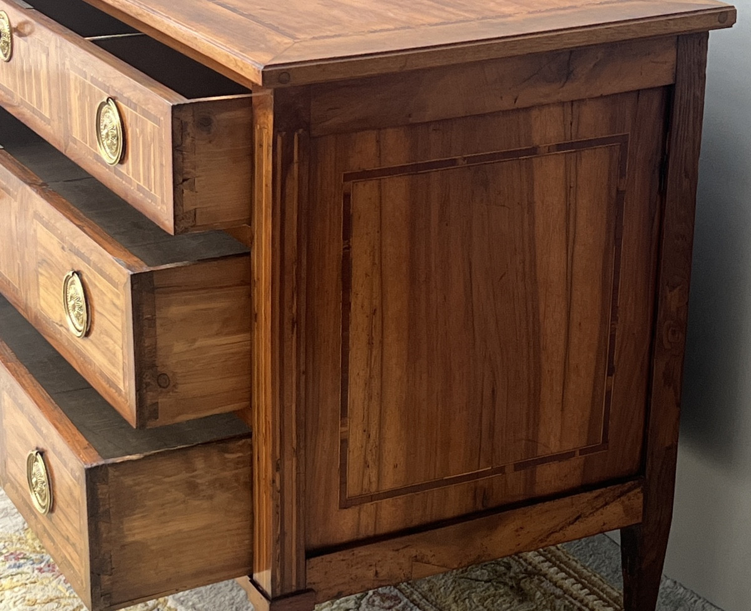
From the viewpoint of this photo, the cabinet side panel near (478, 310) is 2.50 m away.
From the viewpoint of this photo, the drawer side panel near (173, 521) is 2.45 m away.
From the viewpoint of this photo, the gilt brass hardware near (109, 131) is 2.43 m away.
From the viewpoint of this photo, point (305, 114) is 2.28 m away.
